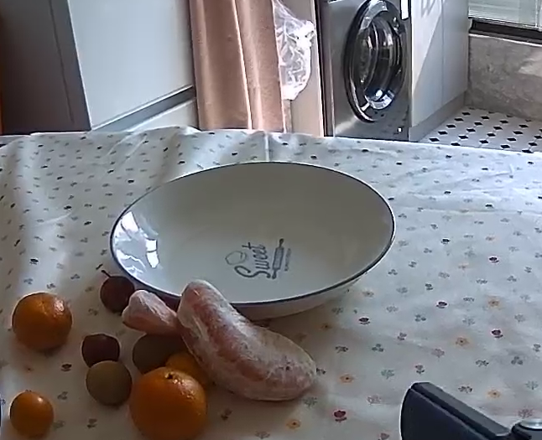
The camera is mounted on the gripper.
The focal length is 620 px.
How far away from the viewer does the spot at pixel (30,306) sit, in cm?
Maybe 38.6 cm.
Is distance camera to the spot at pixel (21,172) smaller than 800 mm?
Yes
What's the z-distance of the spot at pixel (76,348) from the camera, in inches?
15.7 in.
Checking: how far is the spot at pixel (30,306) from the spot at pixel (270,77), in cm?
Around 124.8 cm, point to point.
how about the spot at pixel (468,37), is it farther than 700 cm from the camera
No
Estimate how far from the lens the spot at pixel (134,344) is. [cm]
Approximately 37.5 cm.
